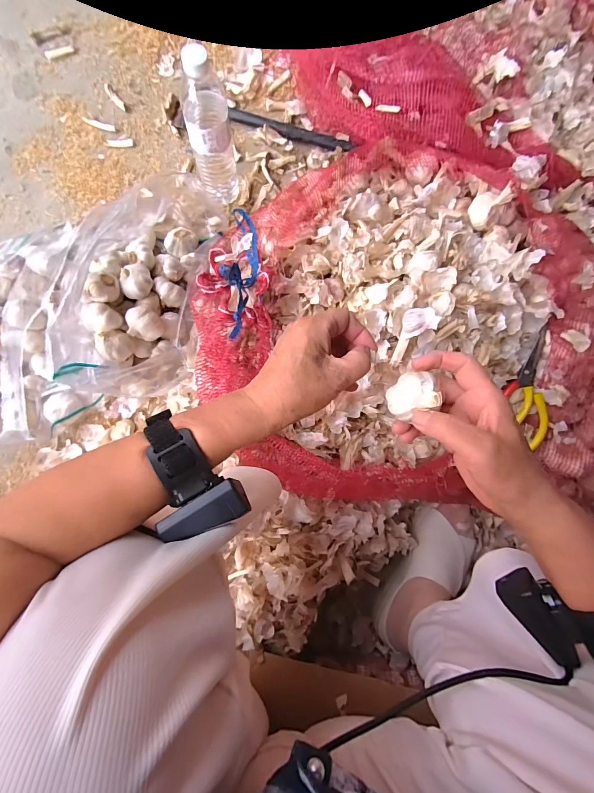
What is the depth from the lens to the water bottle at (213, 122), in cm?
51.5
